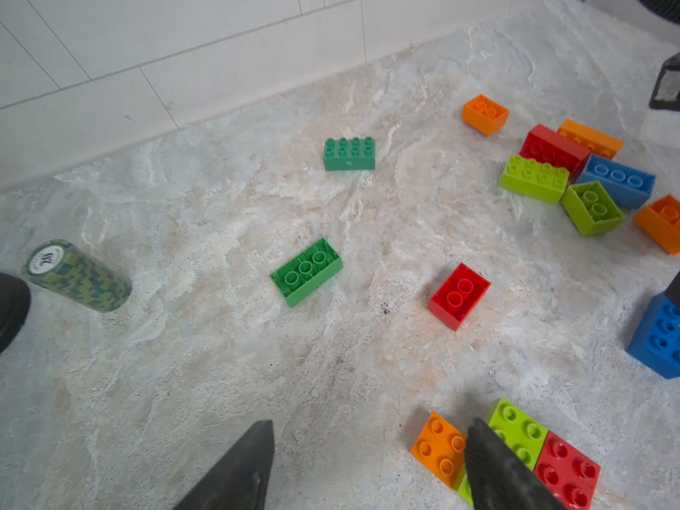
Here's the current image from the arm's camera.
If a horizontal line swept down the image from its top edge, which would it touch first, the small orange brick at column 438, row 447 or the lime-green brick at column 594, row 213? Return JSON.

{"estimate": "the lime-green brick"}

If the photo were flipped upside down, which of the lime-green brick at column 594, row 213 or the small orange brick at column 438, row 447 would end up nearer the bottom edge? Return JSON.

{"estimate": "the lime-green brick"}

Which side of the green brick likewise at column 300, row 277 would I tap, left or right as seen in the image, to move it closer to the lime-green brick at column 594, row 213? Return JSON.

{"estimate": "left"}

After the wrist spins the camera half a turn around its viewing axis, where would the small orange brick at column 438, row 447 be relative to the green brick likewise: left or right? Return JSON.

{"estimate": "left"}

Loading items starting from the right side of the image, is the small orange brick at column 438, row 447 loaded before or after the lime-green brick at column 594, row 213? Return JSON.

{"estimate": "after"}

